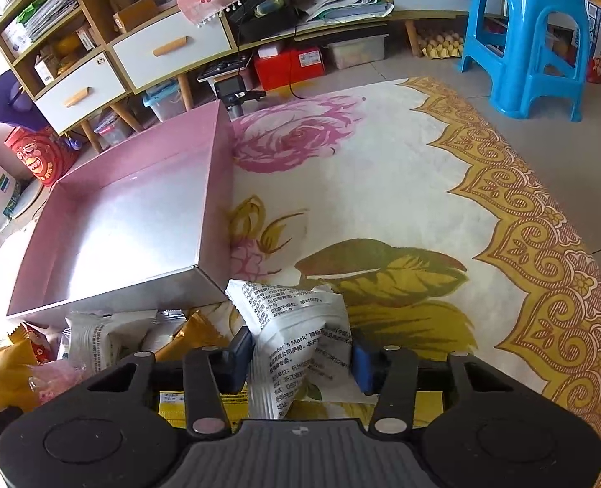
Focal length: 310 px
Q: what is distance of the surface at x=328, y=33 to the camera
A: 33.7 in.
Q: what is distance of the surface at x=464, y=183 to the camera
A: 8.8 in.
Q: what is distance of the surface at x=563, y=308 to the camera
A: 5.9 in.
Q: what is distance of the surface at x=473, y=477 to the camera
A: 1.4 in.
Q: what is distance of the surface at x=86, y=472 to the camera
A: 1.3 in.
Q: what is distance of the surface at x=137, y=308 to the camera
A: 7.7 in.
